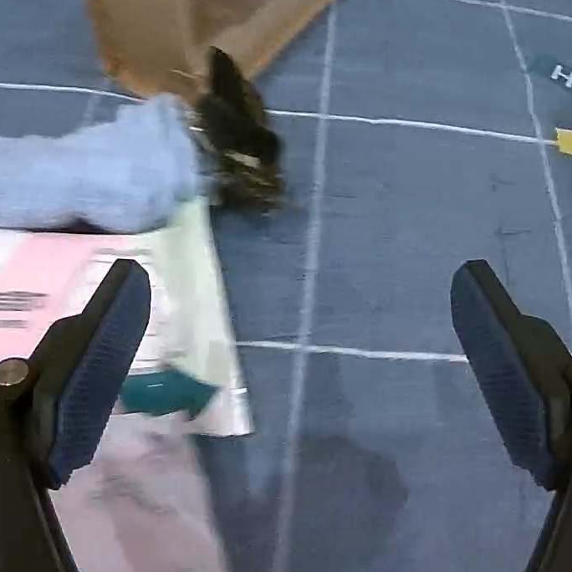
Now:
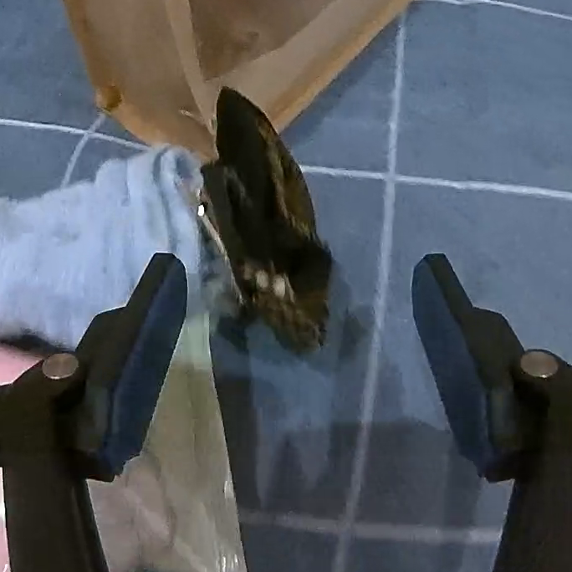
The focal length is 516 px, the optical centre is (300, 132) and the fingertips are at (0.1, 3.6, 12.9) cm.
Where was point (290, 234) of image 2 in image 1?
[259, 133]
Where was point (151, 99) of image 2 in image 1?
[147, 65]
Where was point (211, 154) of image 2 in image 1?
[203, 92]
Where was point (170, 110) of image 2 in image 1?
[163, 71]
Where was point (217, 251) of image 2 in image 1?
[209, 154]
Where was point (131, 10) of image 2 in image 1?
[141, 2]
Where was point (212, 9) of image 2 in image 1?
[200, 0]
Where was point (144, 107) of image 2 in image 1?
[139, 71]
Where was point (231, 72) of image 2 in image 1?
[210, 42]
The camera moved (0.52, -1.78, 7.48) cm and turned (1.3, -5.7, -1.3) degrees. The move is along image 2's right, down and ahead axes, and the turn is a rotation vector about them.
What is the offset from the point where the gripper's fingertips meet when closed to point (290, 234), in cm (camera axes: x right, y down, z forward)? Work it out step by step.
Match in image 1: (259, 133)
Lens distortion: small
Without the rotation = (259, 133) rotated by (-1.3, 5.7, 1.3) degrees = (310, 144)
Shift in y = 144 − 234 = -90 px
Pixels from centre = 144 − 132 = 12 px
Depth = (focal length × move down − pixels from centre × move ahead) ÷ shift = (516 × (-1.78) − 12 × 7.48) ÷ (-90) = (-918.48 − 89.76) ÷ (-90) = -1008.24 ÷ (-90) = 11.2 cm
Right of the camera = (x − centre x) × depth ÷ focal length = (290 − 300) × 11.2 ÷ 516 = -0.2 cm
Down from the camera = (y − centre y) × depth ÷ focal length = (234 − 132) × 11.2 ÷ 516 = 2.2 cm
Offset = (right, down, depth) − fingertips = (-0.2, 2.2, 11.2) − (0.1, 3.6, 12.9) = (-0.3, -1.4, -1.7) cm
Would closing now pinch that exact spot? maybe
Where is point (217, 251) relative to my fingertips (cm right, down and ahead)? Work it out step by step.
Match in image 1: (209, 154)
Lens distortion: small
Without the rotation = (209, 154) rotated by (-1.3, 5.7, 1.3) degrees = (261, 164)
Shift in y = 164 − 251 = -87 px
Pixels from centre = 164 − 132 = 32 px
Depth = (focal length × move down − pixels from centre × move ahead) ÷ shift = (516 × (-1.78) − 32 × 7.48) ÷ (-87) = (-918.48 − 239.36) ÷ (-87) = -1157.84 ÷ (-87) = 13.3 cm
Right of the camera = (x − centre x) × depth ÷ focal length = (217 − 300) × 13.3 ÷ 516 = -2.1 cm
Down from the camera = (y − centre y) × depth ÷ focal length = (251 − 132) × 13.3 ÷ 516 = 3.1 cm
Offset = (right, down, depth) − fingertips = (-2.1, 3.1, 13.3) − (0.1, 3.6, 12.9) = (-2.2, -0.5, 0.4) cm
Would closing now pinch that exact spot? maybe
